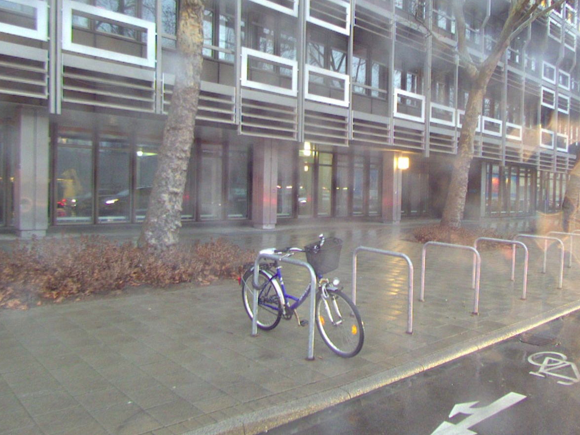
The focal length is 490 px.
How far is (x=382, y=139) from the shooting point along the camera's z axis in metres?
18.9

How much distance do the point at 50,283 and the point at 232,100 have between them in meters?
8.79

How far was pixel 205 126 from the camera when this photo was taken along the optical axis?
50.2ft

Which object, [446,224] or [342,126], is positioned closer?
[446,224]

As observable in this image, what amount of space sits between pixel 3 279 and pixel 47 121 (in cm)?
971

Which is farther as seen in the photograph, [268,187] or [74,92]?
[268,187]

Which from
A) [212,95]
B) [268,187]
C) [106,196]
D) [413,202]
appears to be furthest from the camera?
[413,202]

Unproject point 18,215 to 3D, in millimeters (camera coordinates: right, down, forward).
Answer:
(-6586, -49, 12047)

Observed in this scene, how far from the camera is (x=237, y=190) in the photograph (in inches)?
923

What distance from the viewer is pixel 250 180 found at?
20.0 m

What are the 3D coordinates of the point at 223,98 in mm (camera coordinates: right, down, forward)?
(-1880, -3262, 13901)

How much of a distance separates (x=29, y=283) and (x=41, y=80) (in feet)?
20.7

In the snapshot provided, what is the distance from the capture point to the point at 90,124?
15.6m

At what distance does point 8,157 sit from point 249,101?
23.0ft

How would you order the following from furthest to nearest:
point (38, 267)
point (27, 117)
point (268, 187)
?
point (268, 187) → point (27, 117) → point (38, 267)

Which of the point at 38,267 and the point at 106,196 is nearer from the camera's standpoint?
the point at 38,267

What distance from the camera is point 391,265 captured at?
9.92 metres

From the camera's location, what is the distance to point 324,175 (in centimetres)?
2375

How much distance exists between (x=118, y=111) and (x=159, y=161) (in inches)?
207

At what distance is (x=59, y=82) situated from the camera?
1094 cm

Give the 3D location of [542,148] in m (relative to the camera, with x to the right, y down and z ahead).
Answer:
(15.27, -4.06, 29.12)

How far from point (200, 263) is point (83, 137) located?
1230 cm

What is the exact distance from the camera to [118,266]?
271 inches
